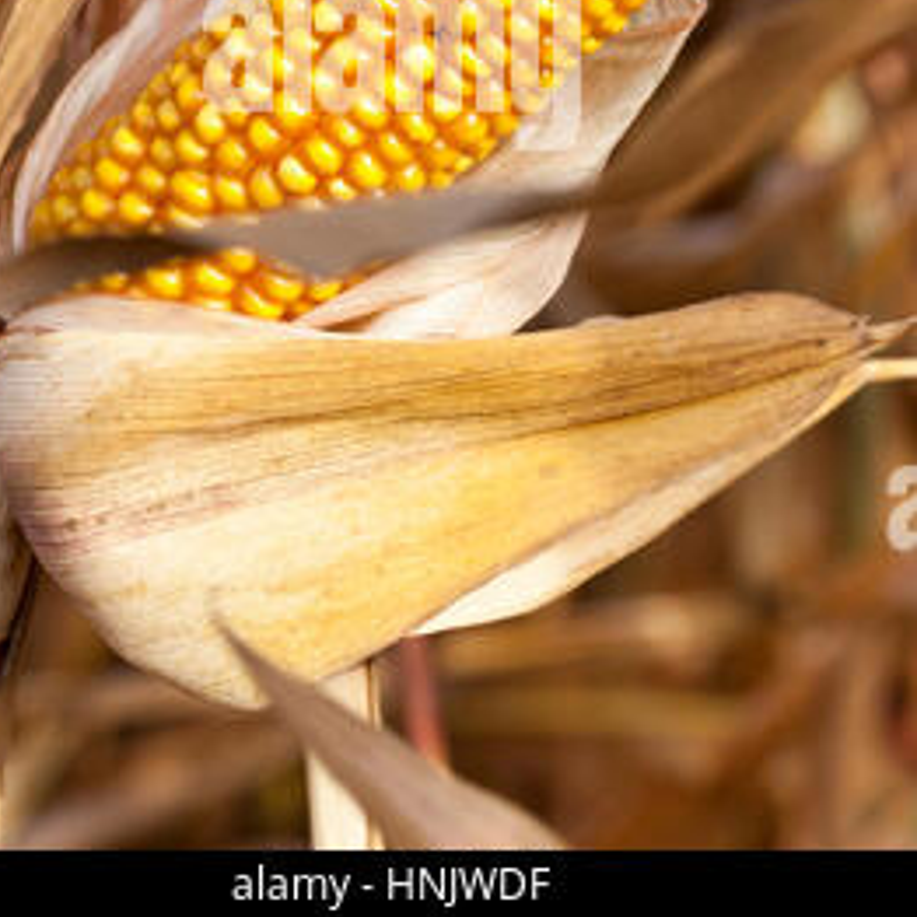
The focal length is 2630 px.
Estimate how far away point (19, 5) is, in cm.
51.4
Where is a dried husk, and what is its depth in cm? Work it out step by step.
Position in the image: (369, 463)
Opposite edges: (19, 505), (859, 386)
Size in pixels = √((859 - 19)² + (505 - 386)²) = 848 px
True size ≈ 15.5 cm
Depth = focal length · true size / size in pixels = 2630 · 15.5 / 848 = 48.1 cm
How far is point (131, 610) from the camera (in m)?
0.483
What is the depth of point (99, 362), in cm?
47.9
